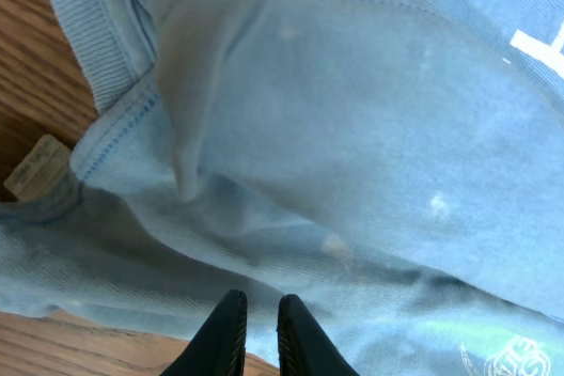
<question>Is it true that advancing the gripper 3 cm would make its fingertips undershoot the shirt located at (x=349, y=152)? Write 1 for yes and 0 for no.</question>
<answer>1</answer>
<question>Is the tan label found to the left or right of the shirt located at (x=349, y=152) in this wrist-cam image?</question>
<answer>left</answer>
<question>Moving forward 7 cm, would the gripper's fingertips stop short of the tan label? Write 1 for yes and 0 for no.</question>
<answer>0</answer>
<question>Considering only down and up in the image, which one brings the gripper closer to the tan label?</question>
<answer>up</answer>
